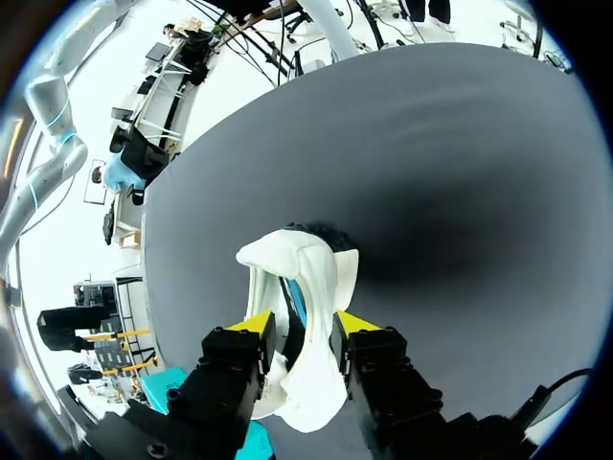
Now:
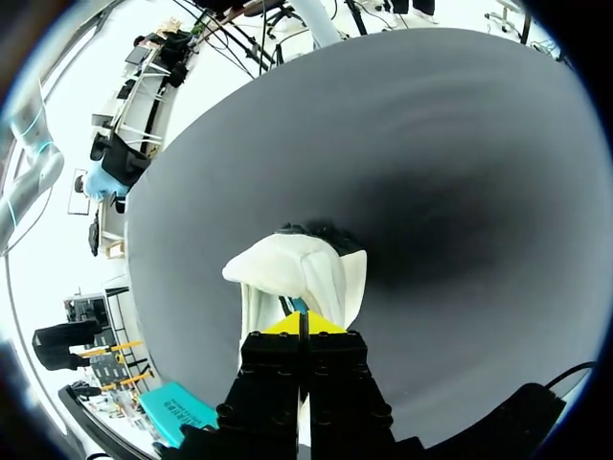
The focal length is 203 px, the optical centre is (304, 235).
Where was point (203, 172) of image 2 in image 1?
[222, 172]
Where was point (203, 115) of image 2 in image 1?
[224, 119]
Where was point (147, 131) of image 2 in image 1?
[167, 127]
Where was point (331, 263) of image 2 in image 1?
[325, 256]
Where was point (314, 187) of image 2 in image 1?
[319, 192]
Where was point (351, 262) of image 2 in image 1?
[344, 258]
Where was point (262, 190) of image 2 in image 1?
[275, 192]
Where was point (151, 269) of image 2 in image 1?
[166, 259]
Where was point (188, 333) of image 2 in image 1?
[196, 320]
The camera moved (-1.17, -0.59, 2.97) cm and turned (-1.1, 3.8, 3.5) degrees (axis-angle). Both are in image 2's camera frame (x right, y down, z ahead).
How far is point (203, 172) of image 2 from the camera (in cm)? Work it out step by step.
In image 1: (222, 172)
Lens distortion: too large to triangulate
Depth by eye ≈ 30.7 cm
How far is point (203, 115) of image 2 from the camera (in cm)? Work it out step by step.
In image 1: (224, 119)
Lens distortion: too large to triangulate
Depth by eye ≈ 32.7 cm
